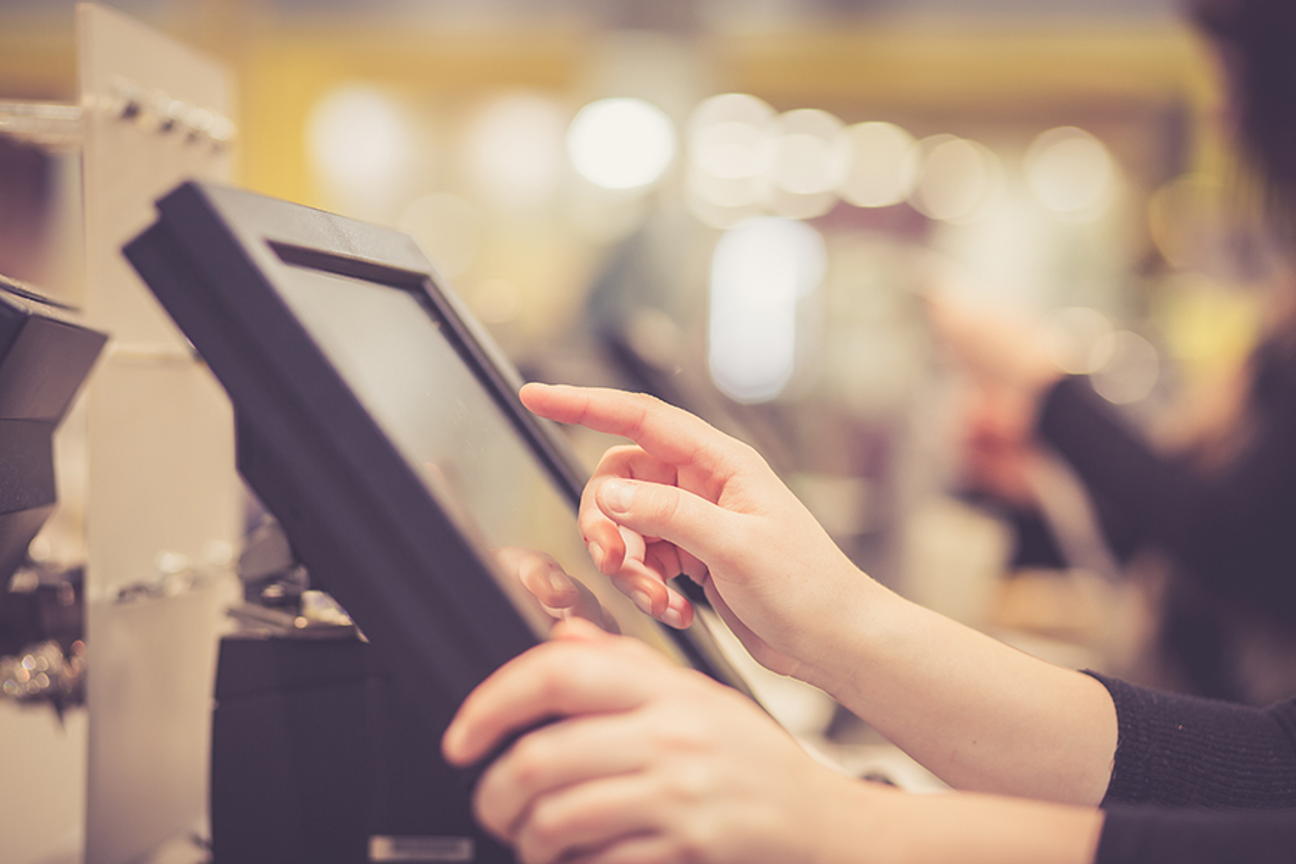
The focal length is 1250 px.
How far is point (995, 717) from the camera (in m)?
0.767
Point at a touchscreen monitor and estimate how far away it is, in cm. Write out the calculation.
Pixel: (382, 434)
Edge pixels: (183, 187), (745, 689)
Apparent span = sqrt((745 - 183)^2 + (689 - 187)^2) = 754 px
True span ≈ 33.0 cm
Distance from the camera = focal length * true span / apparent span = 1250 * 33.0 / 754 = 54.7 cm
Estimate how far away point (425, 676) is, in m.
0.543
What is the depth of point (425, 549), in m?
0.533
